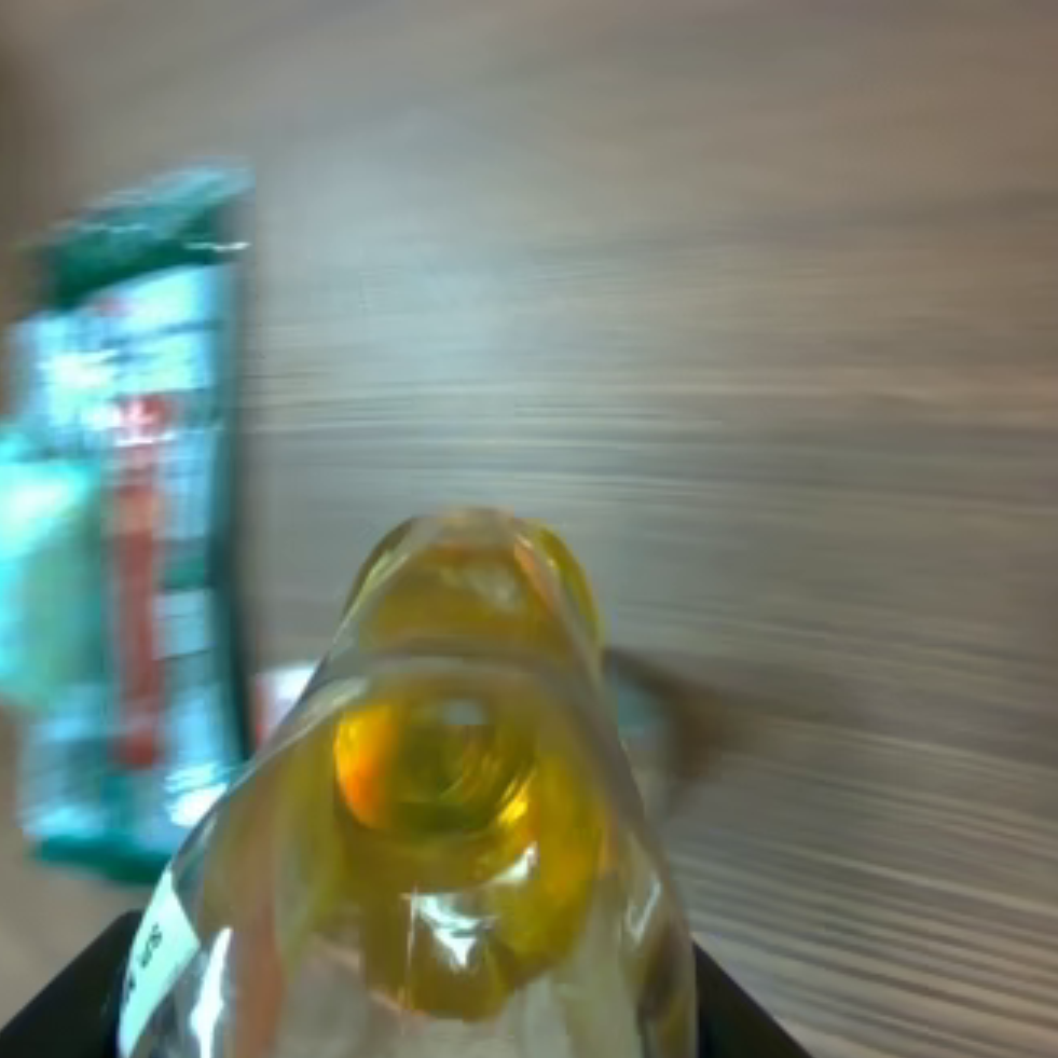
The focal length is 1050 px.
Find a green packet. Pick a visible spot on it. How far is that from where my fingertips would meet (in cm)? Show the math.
Where the fingertips would meet: pixel (398, 966), depth: about 9.5 cm
Green packet: pixel (140, 742), depth: about 43.6 cm
Ahead = object depth - fingertip depth = 43.6 - 9.5 = 34.1 cm
Right of the fingertips: about -10.8 cm
Down from the fingertips: about 3.3 cm
Straight-line distance = sqrt(ahead^2 + right^2 + down^2) = sqrt(34.1^2 + (-10.8)^2 + 3.3^2) = 35.9 cm
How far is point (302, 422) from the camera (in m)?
0.399
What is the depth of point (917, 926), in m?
0.274
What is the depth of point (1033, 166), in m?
0.254
